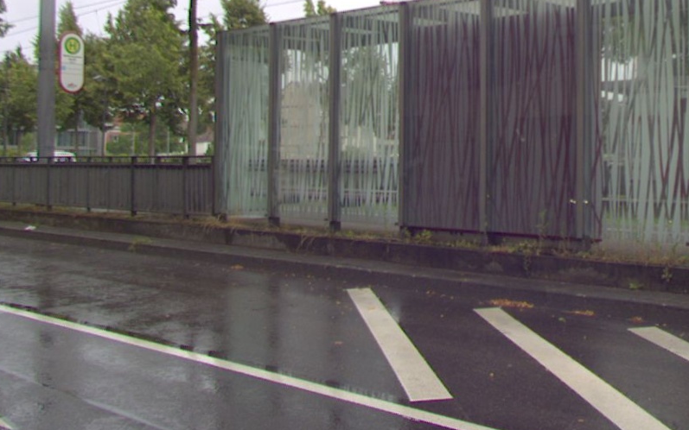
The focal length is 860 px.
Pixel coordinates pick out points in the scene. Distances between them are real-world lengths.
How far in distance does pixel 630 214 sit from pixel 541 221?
44.6 inches

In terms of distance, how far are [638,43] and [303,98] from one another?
470 centimetres

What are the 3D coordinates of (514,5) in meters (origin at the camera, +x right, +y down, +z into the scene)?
(1.80, -2.15, 8.83)

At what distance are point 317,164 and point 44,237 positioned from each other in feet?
19.4

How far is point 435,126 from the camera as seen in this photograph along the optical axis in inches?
380

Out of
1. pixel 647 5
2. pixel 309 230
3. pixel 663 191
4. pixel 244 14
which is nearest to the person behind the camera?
pixel 663 191

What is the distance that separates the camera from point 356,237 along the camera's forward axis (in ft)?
34.2

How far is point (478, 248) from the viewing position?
9102mm

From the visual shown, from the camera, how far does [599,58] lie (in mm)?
8057

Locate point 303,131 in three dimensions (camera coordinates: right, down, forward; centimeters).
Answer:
(-50, -104, 1102)

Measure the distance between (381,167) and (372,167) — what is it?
0.14m

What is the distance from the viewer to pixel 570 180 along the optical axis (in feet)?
27.6

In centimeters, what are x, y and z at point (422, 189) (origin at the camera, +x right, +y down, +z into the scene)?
(91, -29, 989)

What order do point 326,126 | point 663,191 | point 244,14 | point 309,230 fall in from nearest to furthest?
1. point 663,191
2. point 326,126
3. point 309,230
4. point 244,14

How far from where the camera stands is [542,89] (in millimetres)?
8618

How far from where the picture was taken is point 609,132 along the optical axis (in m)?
7.81

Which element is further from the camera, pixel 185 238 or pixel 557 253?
pixel 185 238

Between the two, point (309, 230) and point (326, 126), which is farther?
point (309, 230)

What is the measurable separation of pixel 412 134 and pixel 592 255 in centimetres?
265

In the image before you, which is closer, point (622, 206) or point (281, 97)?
point (622, 206)

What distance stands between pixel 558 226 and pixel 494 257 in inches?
29.1

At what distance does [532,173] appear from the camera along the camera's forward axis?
28.6ft

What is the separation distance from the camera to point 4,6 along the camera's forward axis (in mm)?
20362
